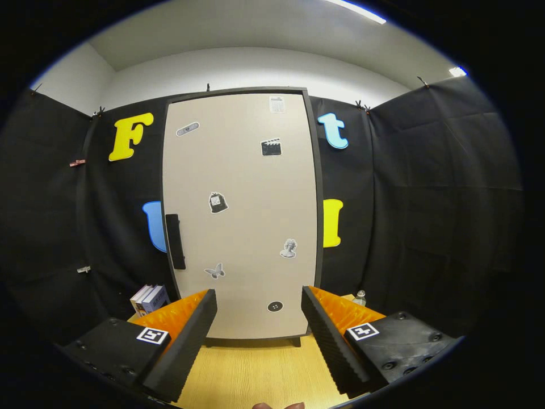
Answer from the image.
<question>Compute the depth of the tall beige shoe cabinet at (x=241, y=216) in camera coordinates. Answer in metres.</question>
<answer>0.393 m</answer>
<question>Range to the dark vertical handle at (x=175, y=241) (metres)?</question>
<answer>0.373 m</answer>
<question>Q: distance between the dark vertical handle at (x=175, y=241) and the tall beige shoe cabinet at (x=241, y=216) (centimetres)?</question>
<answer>16.8 cm</answer>
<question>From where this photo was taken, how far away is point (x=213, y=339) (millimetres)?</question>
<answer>487 mm</answer>
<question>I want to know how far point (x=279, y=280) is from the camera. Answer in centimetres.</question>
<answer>40.6 cm</answer>
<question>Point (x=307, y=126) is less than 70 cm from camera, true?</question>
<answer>yes</answer>
